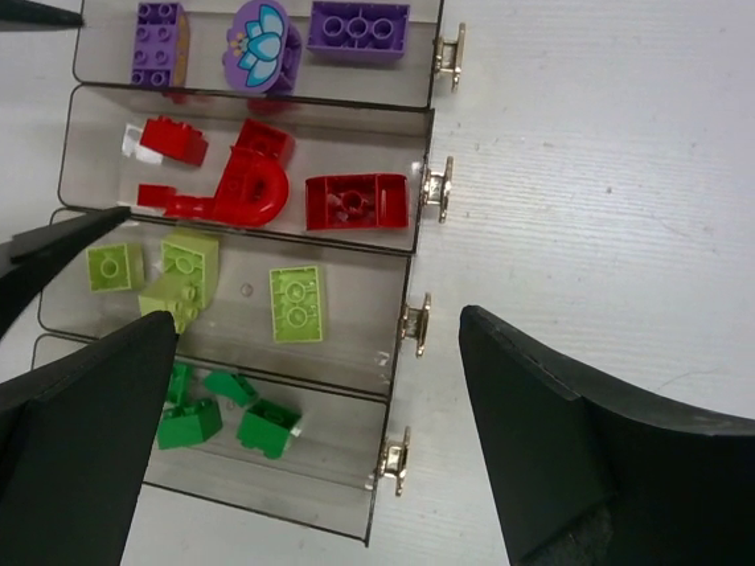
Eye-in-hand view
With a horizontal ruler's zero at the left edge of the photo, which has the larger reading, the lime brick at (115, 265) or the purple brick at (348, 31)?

the purple brick

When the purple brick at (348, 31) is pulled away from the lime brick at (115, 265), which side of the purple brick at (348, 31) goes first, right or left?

right

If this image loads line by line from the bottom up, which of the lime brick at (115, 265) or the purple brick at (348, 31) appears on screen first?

the lime brick

